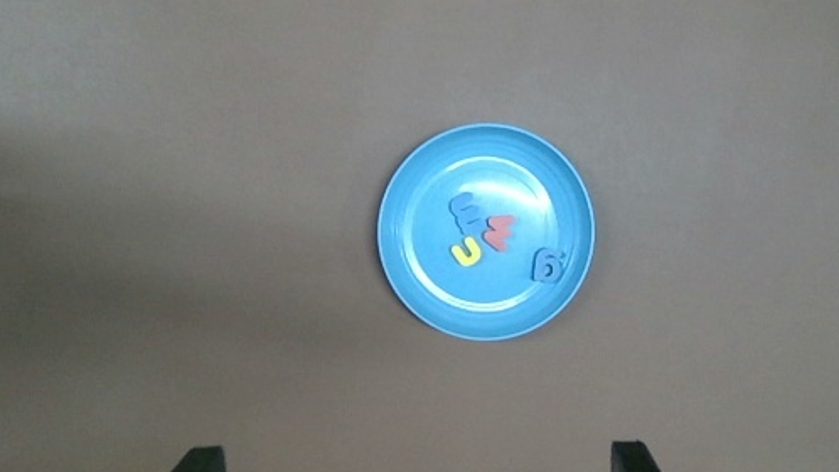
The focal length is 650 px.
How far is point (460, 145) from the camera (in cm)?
59.7
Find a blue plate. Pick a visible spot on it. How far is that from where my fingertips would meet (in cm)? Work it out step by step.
Where the fingertips would meet: pixel (420, 452), depth ≈ 16.4 cm
Blue plate: pixel (487, 216), depth ≈ 60.7 cm
Forward = object depth − fingertip depth = 60.7 − 16.4 = 44.3 cm
Right of the fingertips ≈ 3.3 cm
Down from the fingertips ≈ -5.8 cm
Distance = √(forward² + right² + down²) = √(44.3² + 3.3² + (-5.8)²) = 44.8 cm
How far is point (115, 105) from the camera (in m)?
0.589
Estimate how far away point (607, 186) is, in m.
0.618
